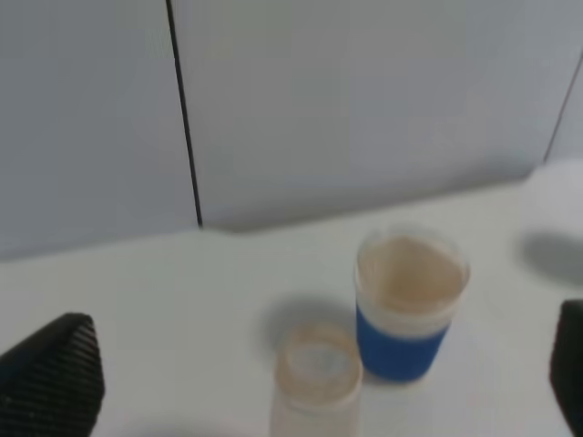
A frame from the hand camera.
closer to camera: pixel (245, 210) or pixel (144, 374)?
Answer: pixel (144, 374)
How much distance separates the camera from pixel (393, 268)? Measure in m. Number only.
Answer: 0.344
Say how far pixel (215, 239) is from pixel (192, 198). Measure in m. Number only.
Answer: 0.042
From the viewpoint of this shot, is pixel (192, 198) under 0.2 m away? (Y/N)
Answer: N
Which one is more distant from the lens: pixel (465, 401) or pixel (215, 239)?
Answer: pixel (215, 239)
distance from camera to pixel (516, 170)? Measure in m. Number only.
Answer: 0.605
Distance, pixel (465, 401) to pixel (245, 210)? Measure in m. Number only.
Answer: 0.253
